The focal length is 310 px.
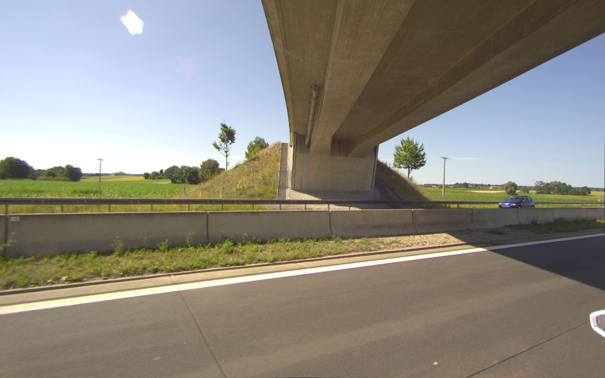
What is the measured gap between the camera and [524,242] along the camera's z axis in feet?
31.9

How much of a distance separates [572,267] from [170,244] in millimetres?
8546

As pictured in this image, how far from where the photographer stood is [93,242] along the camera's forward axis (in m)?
6.09

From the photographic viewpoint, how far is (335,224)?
914 centimetres

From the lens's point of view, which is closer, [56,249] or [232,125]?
[56,249]

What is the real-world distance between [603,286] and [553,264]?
1658 millimetres

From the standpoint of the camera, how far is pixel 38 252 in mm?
5618

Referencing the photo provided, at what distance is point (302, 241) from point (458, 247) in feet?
14.3

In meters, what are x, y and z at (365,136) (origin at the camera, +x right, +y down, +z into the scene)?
(5.39, -4.67, 27.45)

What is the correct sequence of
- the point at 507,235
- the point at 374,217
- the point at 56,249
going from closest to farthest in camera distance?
the point at 56,249 < the point at 374,217 < the point at 507,235

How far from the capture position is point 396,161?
4489cm

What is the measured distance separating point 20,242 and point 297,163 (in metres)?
25.9

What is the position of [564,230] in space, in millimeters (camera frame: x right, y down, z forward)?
(11441, 1669, 13676)

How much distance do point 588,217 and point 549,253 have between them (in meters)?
14.2

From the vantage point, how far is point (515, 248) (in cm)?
871

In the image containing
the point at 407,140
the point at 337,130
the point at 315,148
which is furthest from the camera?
the point at 407,140

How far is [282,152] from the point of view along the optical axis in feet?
123

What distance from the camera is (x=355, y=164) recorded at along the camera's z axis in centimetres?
3457

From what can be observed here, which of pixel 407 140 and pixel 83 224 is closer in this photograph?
pixel 83 224

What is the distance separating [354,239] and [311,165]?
23346mm

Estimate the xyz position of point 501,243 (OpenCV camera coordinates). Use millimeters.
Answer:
(6068, 1536, 9575)

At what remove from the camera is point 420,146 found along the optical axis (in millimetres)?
42409

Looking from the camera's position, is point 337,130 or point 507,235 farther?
point 337,130
